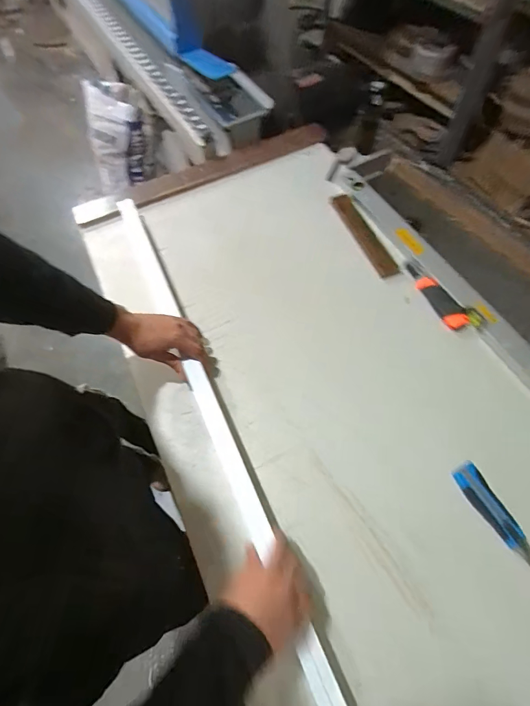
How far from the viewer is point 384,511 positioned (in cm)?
56.9

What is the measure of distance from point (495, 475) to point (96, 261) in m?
0.91

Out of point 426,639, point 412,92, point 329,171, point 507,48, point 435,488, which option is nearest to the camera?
point 426,639

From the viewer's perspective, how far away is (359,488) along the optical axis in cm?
58.5

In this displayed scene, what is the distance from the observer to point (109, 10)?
1419mm

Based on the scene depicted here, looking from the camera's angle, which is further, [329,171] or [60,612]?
[329,171]

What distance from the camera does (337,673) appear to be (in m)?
0.45

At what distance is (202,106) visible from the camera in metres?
1.01

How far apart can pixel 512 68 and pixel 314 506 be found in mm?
2087

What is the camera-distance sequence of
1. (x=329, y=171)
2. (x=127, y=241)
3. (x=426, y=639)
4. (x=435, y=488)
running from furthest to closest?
(x=329, y=171) → (x=127, y=241) → (x=435, y=488) → (x=426, y=639)

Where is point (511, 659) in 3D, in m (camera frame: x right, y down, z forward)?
(0.318, 0.395, 0.469)

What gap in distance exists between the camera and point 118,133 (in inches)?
66.30

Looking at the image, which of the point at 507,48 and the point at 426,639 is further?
the point at 507,48

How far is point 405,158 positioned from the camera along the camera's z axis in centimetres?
217.1

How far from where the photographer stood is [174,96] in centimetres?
105.1

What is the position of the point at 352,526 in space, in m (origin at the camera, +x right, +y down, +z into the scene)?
(0.137, 0.271, 0.570)

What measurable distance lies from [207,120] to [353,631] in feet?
3.78

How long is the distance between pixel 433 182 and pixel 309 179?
1.34 metres

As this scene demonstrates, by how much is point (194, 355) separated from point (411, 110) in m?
2.21

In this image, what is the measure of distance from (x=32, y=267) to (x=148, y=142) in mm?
1584

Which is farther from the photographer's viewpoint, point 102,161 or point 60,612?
point 102,161

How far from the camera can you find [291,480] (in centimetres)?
59.5

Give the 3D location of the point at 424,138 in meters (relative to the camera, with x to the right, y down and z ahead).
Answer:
(0.960, -1.296, 2.195)
